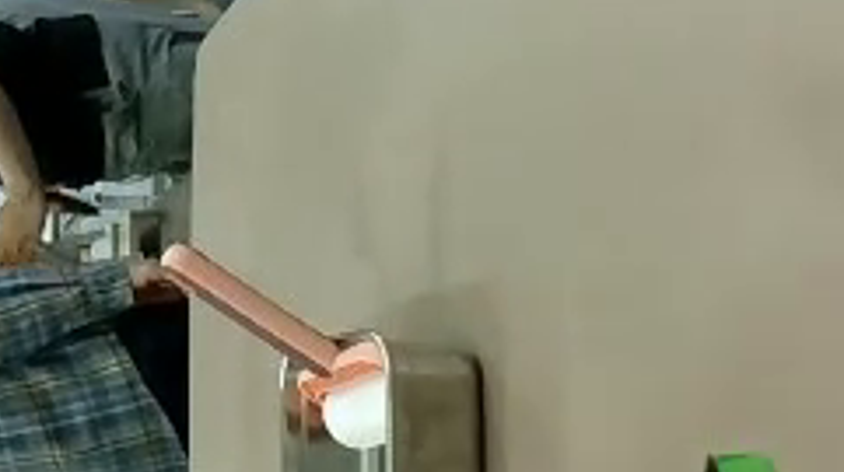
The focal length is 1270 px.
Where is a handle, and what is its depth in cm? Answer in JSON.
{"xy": [201, 274], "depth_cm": 65.9}
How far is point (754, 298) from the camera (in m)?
0.444
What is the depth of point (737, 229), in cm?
45.5
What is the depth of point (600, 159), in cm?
55.1
